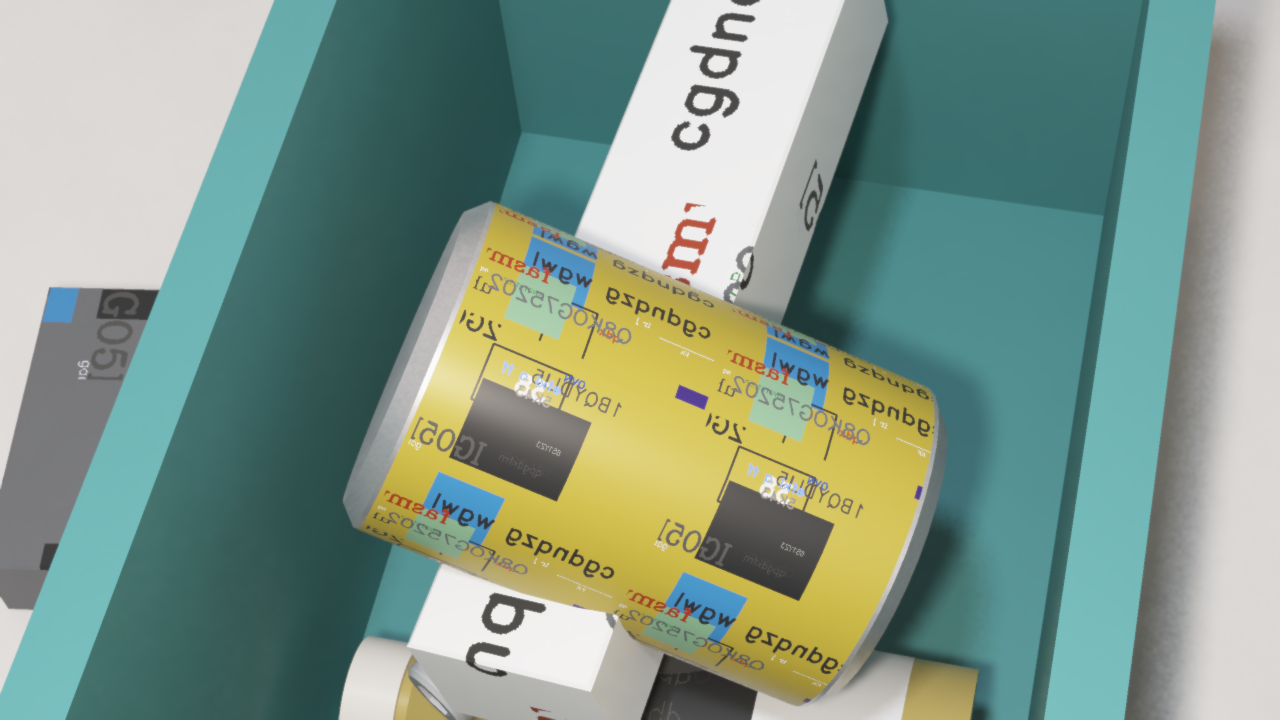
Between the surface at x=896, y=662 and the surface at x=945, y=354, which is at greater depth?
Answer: The more distant is the surface at x=945, y=354.
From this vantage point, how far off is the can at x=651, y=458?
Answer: Looks like 18.2 in.
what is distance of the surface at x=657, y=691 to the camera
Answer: 20.9 in from the camera.
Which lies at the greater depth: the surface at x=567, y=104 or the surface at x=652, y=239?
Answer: The surface at x=567, y=104, I'd say.
